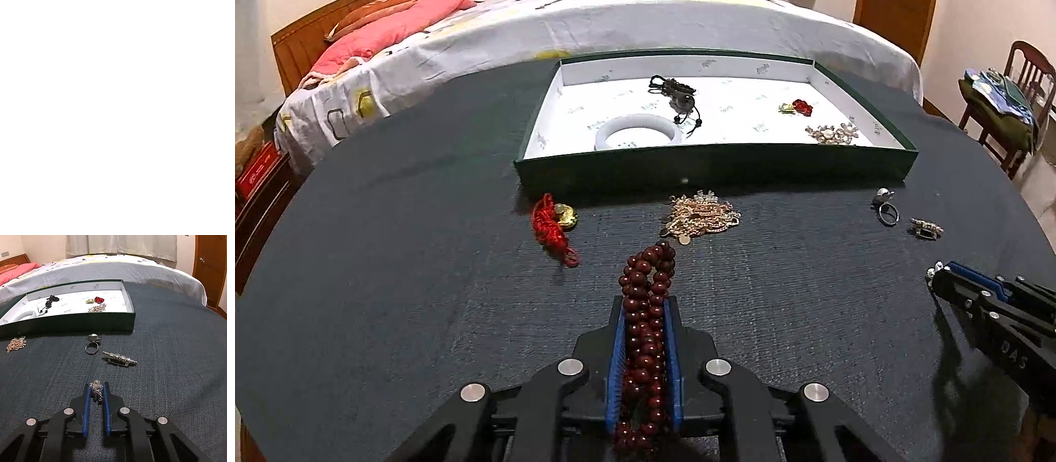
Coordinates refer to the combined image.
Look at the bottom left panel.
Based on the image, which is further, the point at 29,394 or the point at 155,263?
the point at 155,263

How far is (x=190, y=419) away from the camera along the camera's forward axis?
0.100 m

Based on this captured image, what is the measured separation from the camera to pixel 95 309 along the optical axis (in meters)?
0.221

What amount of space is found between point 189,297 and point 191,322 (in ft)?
0.907

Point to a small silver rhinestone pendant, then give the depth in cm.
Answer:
[96, 390], 12.0 cm

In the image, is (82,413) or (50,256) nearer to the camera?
(82,413)

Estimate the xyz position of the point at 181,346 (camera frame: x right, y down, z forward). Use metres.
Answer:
(0.112, -0.005, 0.179)

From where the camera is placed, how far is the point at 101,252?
4.523 ft

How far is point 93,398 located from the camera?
0.120 m

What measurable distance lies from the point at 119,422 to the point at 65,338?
15.7 cm

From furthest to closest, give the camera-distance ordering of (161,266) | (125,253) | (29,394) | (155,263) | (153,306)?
1. (125,253)
2. (155,263)
3. (161,266)
4. (153,306)
5. (29,394)

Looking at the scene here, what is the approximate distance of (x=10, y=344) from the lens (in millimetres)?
173

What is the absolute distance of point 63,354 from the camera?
164mm

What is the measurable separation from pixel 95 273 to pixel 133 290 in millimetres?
233

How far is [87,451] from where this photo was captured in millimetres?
81

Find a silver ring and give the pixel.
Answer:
(92, 346)

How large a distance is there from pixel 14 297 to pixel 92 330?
68.1 centimetres

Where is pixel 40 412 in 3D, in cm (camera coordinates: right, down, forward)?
(-7.8, 7.0, 10.3)

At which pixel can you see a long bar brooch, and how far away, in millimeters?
(120, 359), 150 millimeters

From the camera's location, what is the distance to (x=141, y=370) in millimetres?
147
